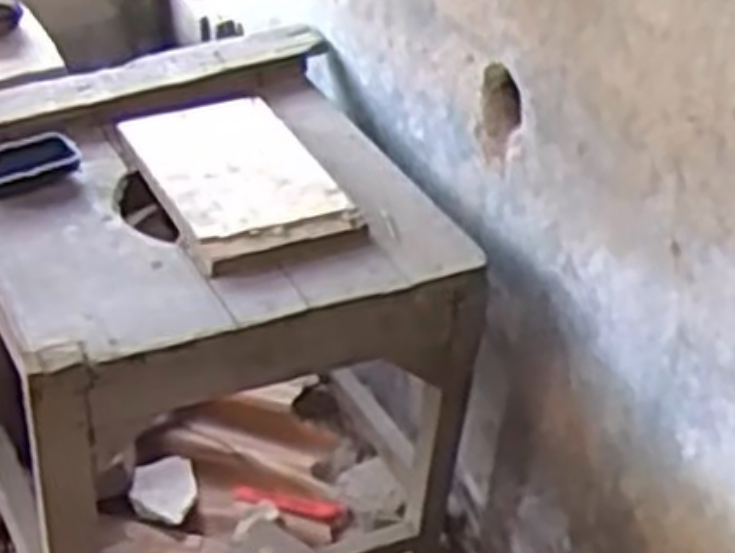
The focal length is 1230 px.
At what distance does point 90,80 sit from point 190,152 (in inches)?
6.53

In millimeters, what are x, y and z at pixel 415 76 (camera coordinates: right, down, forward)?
(48, -200, 1239)

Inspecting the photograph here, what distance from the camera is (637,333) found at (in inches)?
40.86

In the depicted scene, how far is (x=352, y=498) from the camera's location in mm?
1435

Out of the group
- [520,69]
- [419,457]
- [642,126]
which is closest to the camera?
[642,126]

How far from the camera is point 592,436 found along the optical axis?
3.739ft

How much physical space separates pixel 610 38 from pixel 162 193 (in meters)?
0.432

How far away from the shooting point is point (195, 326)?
3.330 feet

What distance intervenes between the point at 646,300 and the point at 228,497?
64.0 cm

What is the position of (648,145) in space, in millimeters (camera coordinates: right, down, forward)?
(220, -102, 971)

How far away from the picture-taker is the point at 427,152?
1.260 m

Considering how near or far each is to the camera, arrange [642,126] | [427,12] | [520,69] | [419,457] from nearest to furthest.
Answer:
[642,126], [520,69], [427,12], [419,457]

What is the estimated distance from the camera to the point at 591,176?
1.033m

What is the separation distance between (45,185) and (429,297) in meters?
0.385

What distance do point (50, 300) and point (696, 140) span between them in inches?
21.08

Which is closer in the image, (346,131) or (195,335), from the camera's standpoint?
(195,335)

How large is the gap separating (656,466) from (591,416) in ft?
0.284

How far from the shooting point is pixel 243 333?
3.372ft

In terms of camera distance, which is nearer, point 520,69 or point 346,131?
point 520,69

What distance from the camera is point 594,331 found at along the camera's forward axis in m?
1.087

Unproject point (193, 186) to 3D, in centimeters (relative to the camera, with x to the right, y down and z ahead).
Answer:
(-16.3, -8.4, 114.9)

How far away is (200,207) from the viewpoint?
110.8cm
